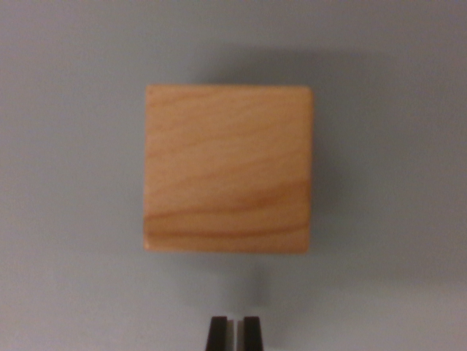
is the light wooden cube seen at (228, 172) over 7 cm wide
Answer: no
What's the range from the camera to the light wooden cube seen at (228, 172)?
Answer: 11.6 cm
